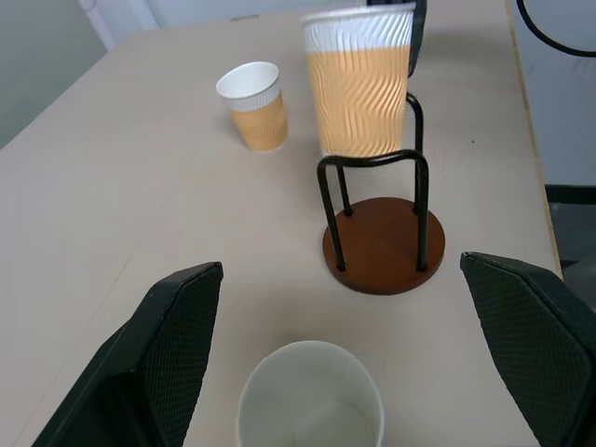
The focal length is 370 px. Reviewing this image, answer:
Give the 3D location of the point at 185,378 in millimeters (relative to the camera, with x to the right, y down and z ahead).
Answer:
(-23, 32, 75)

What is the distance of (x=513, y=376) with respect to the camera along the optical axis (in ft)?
0.262

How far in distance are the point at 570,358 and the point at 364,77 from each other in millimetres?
180

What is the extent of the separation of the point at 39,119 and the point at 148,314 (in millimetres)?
742

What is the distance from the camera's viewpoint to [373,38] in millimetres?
194

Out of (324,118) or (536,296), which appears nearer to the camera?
(536,296)

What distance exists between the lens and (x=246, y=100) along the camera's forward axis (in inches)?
15.21

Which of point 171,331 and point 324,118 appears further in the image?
point 324,118

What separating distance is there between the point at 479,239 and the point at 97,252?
375 mm

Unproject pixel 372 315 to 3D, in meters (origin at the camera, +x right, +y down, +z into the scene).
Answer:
(0.058, 0.071, 0.288)

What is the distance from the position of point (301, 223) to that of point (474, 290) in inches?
10.22

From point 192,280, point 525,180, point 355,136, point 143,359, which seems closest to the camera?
point 143,359

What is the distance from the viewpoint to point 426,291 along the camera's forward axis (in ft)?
0.951

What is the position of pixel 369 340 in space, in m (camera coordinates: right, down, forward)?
(0.054, 0.087, 0.277)

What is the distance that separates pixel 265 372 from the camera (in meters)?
0.201

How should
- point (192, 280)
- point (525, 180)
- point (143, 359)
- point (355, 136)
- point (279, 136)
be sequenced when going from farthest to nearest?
point (279, 136), point (525, 180), point (355, 136), point (192, 280), point (143, 359)

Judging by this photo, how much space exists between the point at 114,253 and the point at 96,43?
28.13 inches

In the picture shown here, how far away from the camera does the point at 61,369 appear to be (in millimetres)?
315

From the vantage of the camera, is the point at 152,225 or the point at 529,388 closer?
the point at 529,388

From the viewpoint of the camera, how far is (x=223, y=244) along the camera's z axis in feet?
1.178

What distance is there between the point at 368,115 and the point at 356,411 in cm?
19.2

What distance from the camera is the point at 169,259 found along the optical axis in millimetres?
362

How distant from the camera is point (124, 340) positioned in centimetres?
6.4
